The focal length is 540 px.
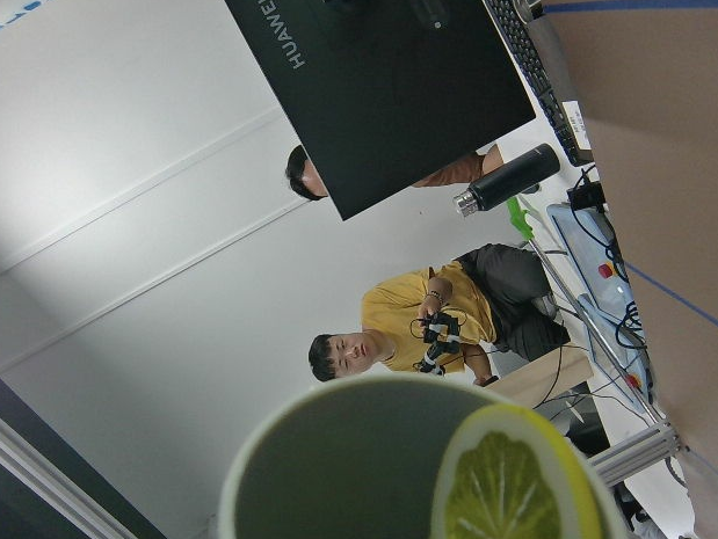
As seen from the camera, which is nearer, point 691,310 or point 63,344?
point 691,310

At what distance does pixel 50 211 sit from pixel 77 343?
27.76 inches

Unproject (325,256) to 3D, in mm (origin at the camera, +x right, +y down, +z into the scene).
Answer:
(-178, -67, 2825)

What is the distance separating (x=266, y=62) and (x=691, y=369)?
76.6 cm

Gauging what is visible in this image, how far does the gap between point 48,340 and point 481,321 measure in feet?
7.182

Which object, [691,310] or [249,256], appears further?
[249,256]

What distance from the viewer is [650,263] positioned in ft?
2.456

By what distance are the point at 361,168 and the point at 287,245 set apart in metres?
2.050

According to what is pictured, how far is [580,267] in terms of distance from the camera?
1244mm

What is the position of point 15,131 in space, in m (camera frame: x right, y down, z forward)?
(-1.570, -0.632, 2.428)

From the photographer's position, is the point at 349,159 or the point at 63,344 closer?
the point at 349,159

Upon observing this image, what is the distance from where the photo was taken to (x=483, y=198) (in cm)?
113.3

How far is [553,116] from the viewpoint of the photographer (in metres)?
1.004

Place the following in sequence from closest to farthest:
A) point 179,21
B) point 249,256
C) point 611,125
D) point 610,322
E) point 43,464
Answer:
point 611,125 → point 43,464 → point 610,322 → point 179,21 → point 249,256

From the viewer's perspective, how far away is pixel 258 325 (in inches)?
114.07

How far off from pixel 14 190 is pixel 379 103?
7.902 feet

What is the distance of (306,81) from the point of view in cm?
74.7

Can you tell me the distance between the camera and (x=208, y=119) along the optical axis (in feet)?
8.287

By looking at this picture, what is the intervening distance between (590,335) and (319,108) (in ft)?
3.442

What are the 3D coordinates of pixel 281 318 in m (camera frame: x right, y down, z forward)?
(-0.422, 0.265, 2.902)

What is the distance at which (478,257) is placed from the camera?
2093 mm

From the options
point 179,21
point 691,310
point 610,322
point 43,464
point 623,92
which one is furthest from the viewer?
point 179,21

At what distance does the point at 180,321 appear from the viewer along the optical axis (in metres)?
2.828
